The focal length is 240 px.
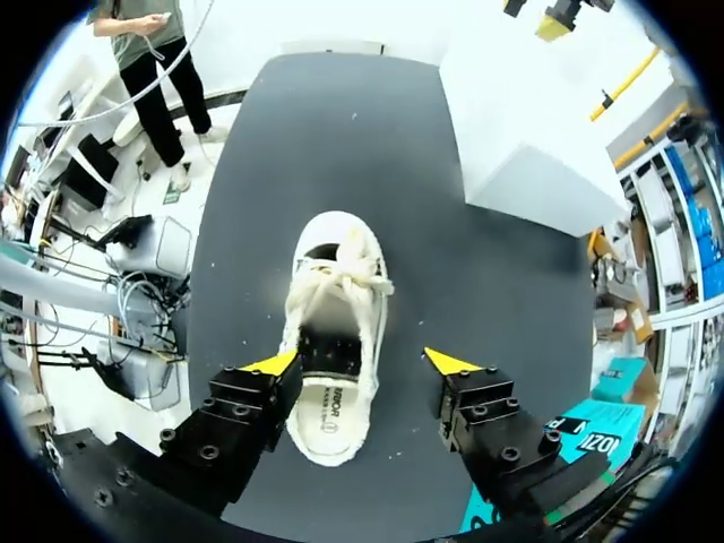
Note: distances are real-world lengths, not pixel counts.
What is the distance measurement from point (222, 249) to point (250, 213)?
5.8 cm

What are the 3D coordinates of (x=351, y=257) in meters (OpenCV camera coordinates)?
(-0.010, -0.010, 0.199)

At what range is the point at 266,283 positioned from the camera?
259 millimetres

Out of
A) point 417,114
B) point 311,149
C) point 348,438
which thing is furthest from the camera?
point 417,114

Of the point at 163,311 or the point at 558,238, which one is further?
the point at 163,311

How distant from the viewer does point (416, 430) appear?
23.5 cm

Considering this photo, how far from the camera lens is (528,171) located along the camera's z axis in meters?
0.212

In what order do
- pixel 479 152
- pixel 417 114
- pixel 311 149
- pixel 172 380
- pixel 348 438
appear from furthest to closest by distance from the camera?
pixel 172 380
pixel 417 114
pixel 311 149
pixel 479 152
pixel 348 438

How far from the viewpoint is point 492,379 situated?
2.75 inches

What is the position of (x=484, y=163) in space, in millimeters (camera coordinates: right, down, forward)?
(155, -134, 256)

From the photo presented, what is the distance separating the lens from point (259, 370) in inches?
3.36

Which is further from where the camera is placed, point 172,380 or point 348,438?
point 172,380

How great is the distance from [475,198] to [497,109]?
13.0 centimetres

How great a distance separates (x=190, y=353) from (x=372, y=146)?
1.228 ft

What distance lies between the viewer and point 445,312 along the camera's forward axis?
273mm

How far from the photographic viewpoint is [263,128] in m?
0.309

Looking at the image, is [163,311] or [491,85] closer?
[491,85]

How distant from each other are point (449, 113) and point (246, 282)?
1.422 feet

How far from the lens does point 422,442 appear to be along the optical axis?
23.2cm

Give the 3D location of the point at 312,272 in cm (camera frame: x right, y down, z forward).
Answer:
(-4.1, 0.3, 18.9)

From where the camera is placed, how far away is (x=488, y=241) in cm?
30.1

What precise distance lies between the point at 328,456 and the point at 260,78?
62.7 cm

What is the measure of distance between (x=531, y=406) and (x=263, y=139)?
578mm
